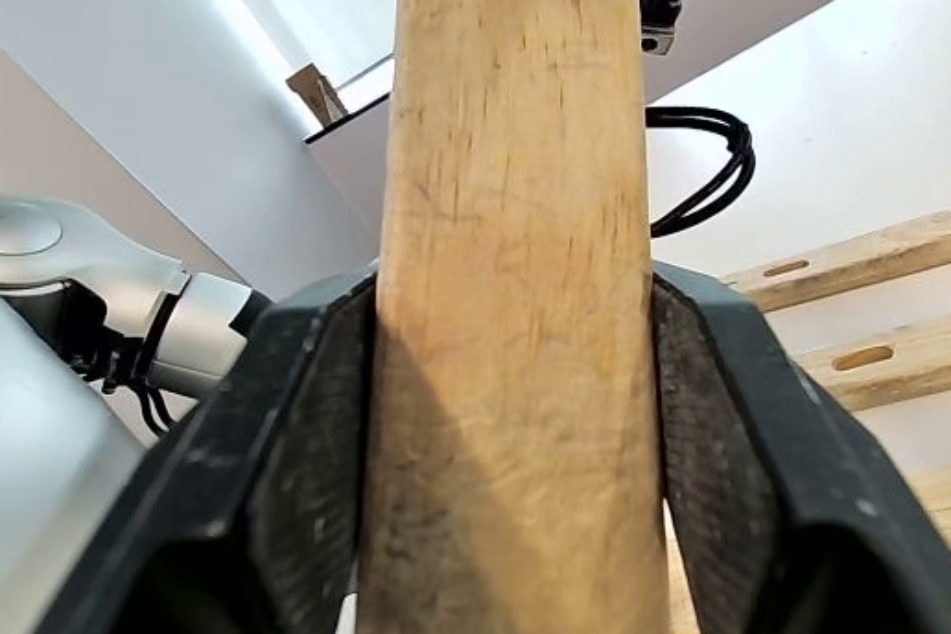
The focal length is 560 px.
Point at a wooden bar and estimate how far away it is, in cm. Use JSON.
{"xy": [515, 568], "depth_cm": 7.3}
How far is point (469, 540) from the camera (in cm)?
7.4
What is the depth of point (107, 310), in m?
0.303
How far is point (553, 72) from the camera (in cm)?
9.4
